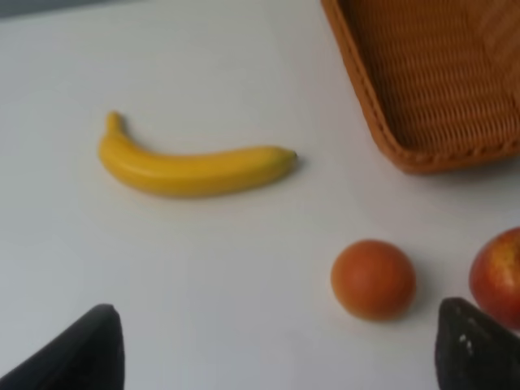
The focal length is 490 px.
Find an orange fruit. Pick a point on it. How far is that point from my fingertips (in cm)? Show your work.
Where the fingertips would meet: at (278, 317), depth ≈ 12.4 cm
Orange fruit: at (373, 279), depth ≈ 37.2 cm
Forward = object depth − fingertip depth = 37.2 − 12.4 = 24.8 cm
Right of the fingertips ≈ 7.9 cm
Down from the fingertips ≈ 3.1 cm
Distance = √(forward² + right² + down²) = √(24.8² + 7.9² + 3.1²) = 26.2 cm
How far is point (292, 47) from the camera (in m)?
0.542
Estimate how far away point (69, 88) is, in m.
0.515
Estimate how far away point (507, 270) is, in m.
0.358
